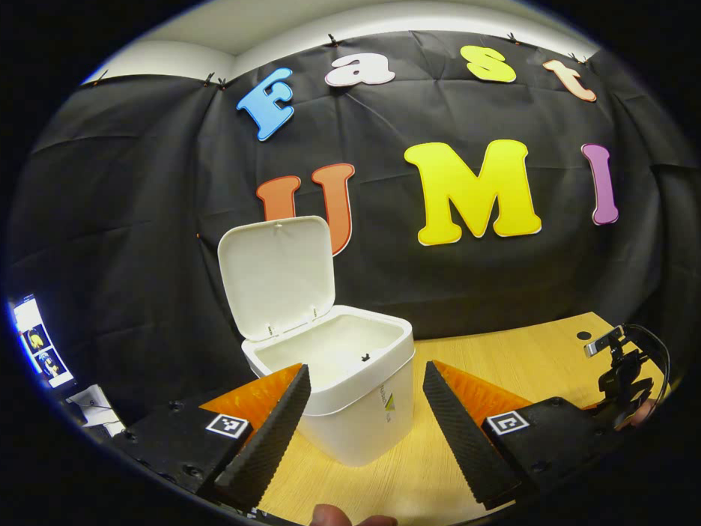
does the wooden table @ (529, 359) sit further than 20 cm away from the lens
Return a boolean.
True
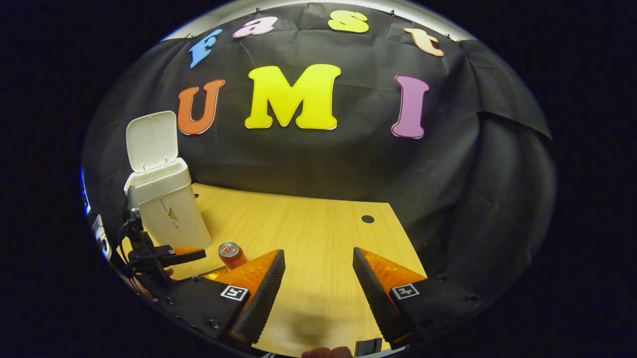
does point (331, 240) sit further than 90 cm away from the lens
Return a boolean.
False
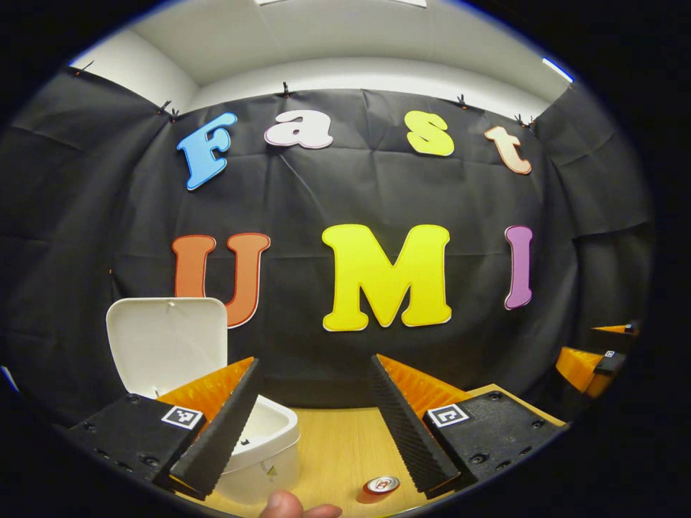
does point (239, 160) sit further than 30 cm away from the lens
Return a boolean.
True
